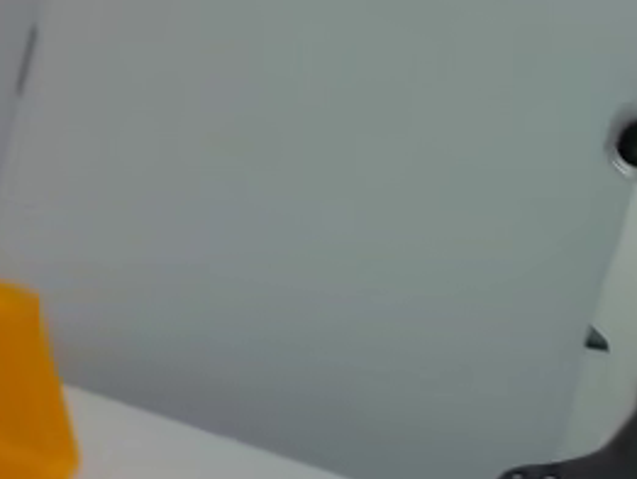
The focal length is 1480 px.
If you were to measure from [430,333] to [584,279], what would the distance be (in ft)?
0.346

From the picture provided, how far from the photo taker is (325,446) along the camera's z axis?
0.975 meters

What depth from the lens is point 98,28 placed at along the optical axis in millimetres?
947

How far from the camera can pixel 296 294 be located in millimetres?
963

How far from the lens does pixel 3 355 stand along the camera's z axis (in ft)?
1.891

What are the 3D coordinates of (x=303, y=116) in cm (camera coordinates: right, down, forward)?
(-0.9, -7.9, 94.9)

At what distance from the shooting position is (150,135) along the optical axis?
3.129 ft

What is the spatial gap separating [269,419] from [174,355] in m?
0.074

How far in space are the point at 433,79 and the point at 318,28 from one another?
3.16 inches

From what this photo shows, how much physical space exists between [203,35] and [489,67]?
183mm

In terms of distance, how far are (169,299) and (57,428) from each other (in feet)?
1.265

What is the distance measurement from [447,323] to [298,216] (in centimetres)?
11.9

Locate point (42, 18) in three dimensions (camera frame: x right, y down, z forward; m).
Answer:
(-0.175, -0.141, 0.947)

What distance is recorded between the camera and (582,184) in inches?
37.51

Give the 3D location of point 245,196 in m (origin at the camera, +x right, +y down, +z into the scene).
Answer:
(-0.047, -0.028, 0.956)

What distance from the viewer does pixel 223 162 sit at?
954 mm

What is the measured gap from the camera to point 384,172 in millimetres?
952

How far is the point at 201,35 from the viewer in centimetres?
94.5
